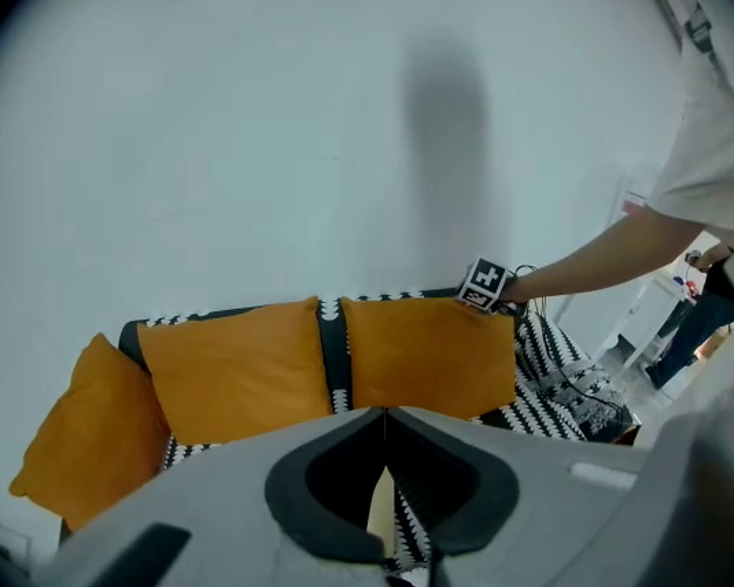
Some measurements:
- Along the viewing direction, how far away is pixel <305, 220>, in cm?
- About 48.4 cm.
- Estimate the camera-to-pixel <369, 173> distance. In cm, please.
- Close to 44.9 cm.
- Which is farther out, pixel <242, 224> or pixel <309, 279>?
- pixel <309, 279>
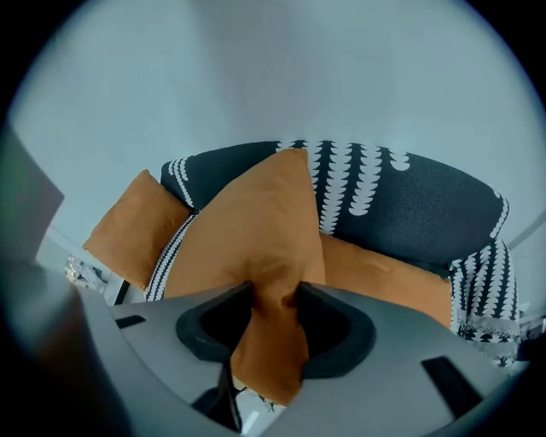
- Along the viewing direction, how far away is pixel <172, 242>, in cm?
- About 57.1 cm.
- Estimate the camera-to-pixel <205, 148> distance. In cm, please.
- Close to 42.5 cm.
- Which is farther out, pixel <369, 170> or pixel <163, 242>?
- pixel <163, 242>
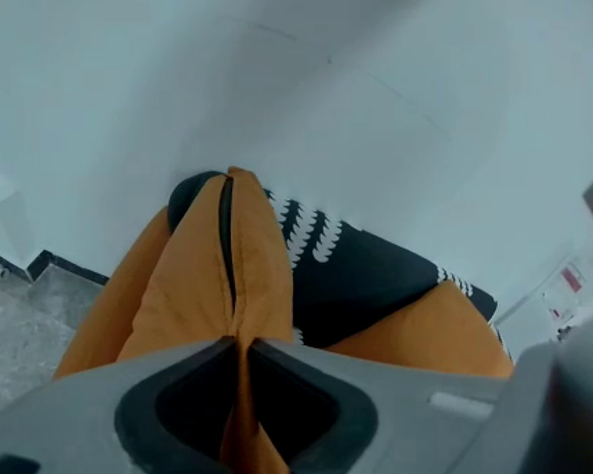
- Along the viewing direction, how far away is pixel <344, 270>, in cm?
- About 51.2 cm.
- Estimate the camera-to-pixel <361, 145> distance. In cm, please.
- Close to 41.3 cm.
